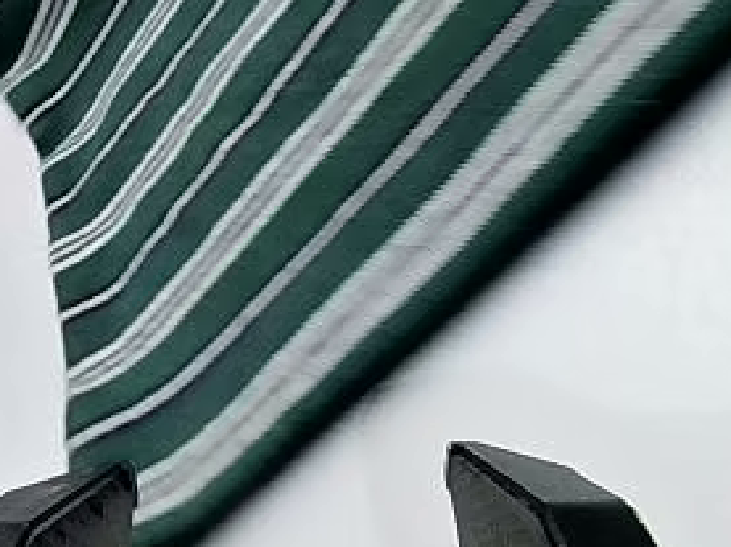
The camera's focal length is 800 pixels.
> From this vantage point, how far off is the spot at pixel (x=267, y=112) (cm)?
18.4 centimeters
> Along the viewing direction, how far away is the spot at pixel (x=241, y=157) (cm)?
18.4 centimeters
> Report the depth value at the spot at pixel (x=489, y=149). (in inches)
5.4 inches
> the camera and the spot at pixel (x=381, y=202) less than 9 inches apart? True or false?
true
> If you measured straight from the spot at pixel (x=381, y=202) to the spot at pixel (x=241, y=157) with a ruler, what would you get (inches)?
1.9 inches
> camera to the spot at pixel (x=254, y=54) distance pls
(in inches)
7.7 inches
